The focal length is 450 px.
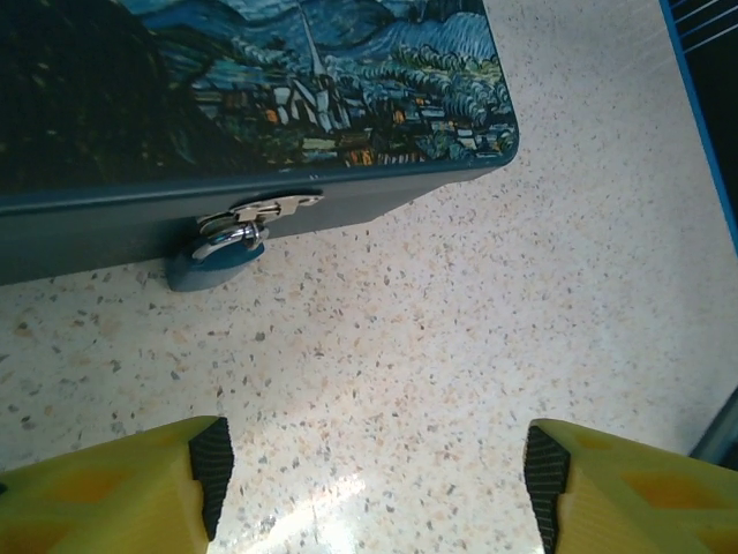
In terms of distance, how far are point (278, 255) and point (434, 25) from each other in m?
0.093

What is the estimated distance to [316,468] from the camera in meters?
0.163

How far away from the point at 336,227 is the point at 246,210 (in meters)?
0.090

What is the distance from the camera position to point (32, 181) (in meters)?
0.066

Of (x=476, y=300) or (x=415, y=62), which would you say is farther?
(x=476, y=300)

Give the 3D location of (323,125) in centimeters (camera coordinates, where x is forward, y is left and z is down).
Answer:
(9.9, 1.0, -3.3)

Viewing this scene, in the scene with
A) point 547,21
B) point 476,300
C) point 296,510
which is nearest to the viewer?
point 296,510

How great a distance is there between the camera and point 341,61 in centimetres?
10.6

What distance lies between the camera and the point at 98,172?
72 millimetres

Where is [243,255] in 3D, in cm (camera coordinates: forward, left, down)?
(13.1, 3.7, -0.6)

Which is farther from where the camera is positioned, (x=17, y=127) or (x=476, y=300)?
(x=476, y=300)

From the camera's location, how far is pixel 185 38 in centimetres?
8.4

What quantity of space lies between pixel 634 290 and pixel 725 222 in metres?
0.256

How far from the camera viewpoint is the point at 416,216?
215 millimetres

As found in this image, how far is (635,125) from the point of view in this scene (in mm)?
388

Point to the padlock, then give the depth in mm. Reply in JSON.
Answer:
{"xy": [216, 257], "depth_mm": 126}

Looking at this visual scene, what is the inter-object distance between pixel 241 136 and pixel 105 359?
8.6cm

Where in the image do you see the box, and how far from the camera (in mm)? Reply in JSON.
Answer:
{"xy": [290, 94], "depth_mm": 96}

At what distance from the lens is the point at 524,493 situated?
221 mm
